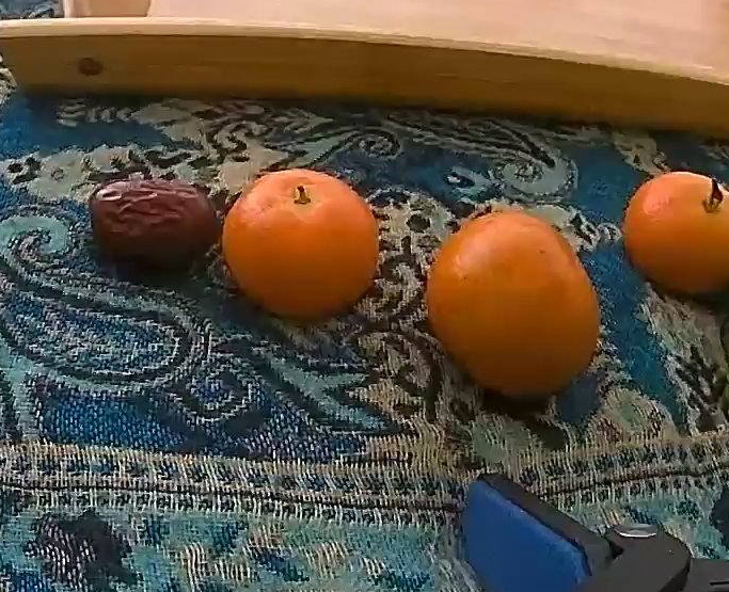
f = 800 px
**Question:** From where the camera sits, does pixel [112, 38] lie nearer than pixel [257, 208]?
**Answer:** no

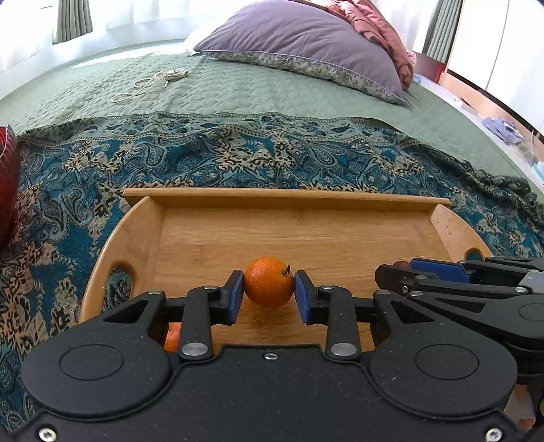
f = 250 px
**Question:** From where the camera sits, does pixel [397, 22] lie nearer than pixel [146, 164]?
**Answer:** no

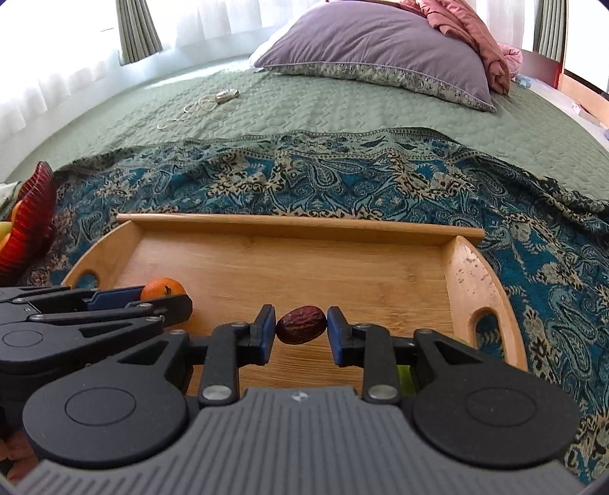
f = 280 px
**Question:** From where the camera sits, does pixel [365, 130] lie nearer than pixel [112, 59]?
**Answer:** yes

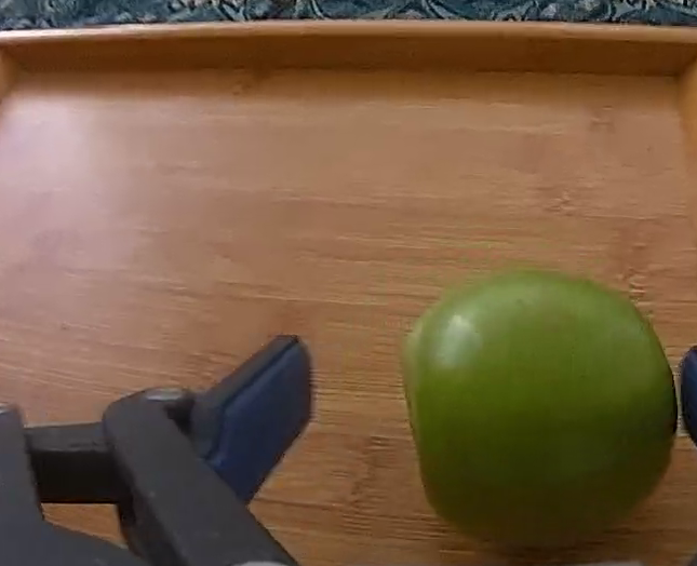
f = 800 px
**Question:** From where the camera sits, does pixel [614, 470] lie nearer than pixel [527, 118]?
**Answer:** yes

